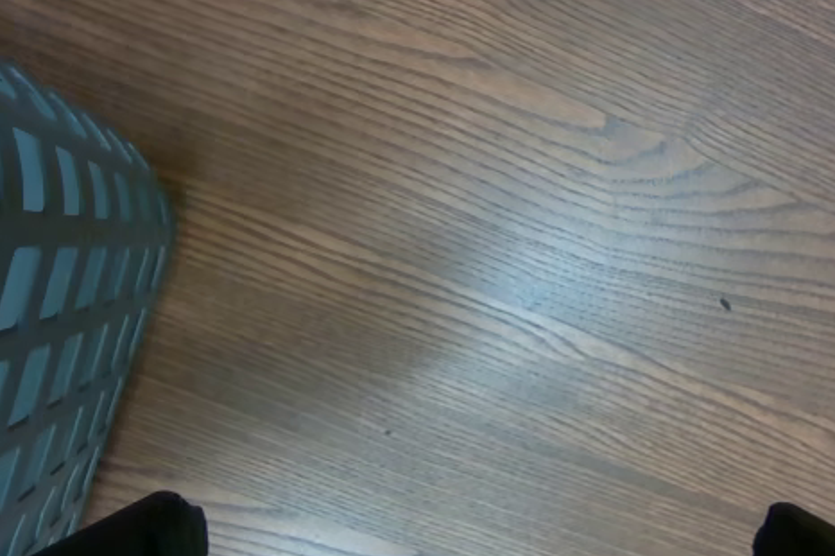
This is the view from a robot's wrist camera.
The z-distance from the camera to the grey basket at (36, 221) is 16.3 centimetres.
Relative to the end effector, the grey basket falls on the left.
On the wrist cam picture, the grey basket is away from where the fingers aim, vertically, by 2.6 centimetres up.
